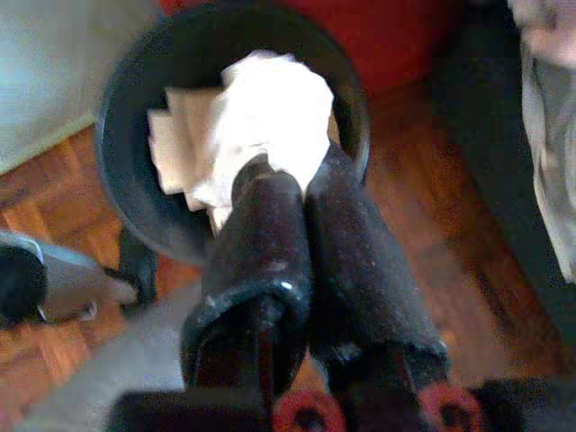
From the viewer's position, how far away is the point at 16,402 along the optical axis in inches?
30.08

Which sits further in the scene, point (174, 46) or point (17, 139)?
point (17, 139)

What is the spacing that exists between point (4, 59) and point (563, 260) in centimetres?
74.8

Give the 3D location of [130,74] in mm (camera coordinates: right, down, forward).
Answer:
(-190, -166, 435)

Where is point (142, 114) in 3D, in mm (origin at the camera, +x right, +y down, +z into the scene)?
(-192, -129, 477)

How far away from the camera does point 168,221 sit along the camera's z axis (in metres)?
0.484

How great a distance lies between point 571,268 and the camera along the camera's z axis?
0.406m

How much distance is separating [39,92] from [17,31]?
140 millimetres

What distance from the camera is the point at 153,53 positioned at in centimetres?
43.1

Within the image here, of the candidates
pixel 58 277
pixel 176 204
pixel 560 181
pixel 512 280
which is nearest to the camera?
pixel 560 181

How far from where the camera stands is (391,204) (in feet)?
2.101

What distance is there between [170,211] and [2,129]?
0.389 metres

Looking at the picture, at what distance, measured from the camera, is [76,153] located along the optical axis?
70.1 cm

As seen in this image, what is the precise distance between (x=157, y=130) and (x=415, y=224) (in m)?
0.445

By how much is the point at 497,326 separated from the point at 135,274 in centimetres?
64.6

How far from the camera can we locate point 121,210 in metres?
0.437

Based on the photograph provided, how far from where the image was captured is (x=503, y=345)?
62.9cm

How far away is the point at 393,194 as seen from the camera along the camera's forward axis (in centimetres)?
63.8

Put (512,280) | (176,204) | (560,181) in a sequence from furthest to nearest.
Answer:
(512,280)
(176,204)
(560,181)

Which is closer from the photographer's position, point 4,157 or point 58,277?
point 58,277

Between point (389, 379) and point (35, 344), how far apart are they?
0.903 m

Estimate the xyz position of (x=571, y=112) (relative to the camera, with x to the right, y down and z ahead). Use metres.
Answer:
(0.220, -0.077, 0.281)
